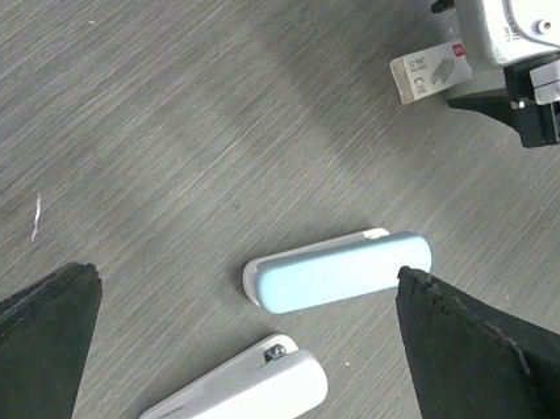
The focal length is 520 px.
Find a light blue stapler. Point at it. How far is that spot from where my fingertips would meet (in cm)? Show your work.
Where the fingertips would meet: pixel (245, 276), depth ≈ 14.9 cm
Light blue stapler: pixel (359, 263), depth ≈ 29.0 cm
Forward = object depth - fingertip depth = 29.0 - 14.9 = 14.1 cm
Right of the fingertips ≈ 6.1 cm
Down from the fingertips ≈ 1.0 cm
Straight-line distance = sqrt(forward^2 + right^2 + down^2) = sqrt(14.1^2 + 6.1^2 + 1.0^2) = 15.4 cm
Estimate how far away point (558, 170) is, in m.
0.41
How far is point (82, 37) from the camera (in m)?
0.29
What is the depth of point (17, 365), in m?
0.10
